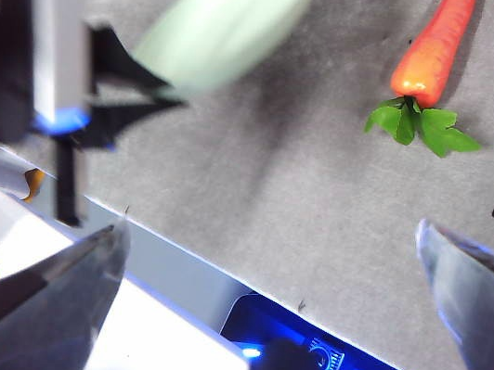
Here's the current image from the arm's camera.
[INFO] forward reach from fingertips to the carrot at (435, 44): 225 mm
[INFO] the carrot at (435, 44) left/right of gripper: right
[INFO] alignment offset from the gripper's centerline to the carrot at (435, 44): right 125 mm, up 30 mm
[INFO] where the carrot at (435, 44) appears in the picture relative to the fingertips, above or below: above
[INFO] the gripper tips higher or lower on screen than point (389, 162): lower
